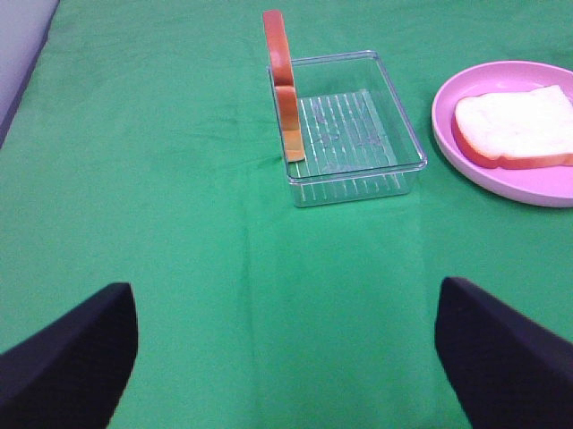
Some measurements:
the bread located at (506,130) lateral displacement from the fingertips (inches) = 9 right
depth at the plate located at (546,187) (inches) = 17
fingertip approach offset of the bread located at (506,130) (inches) = 14
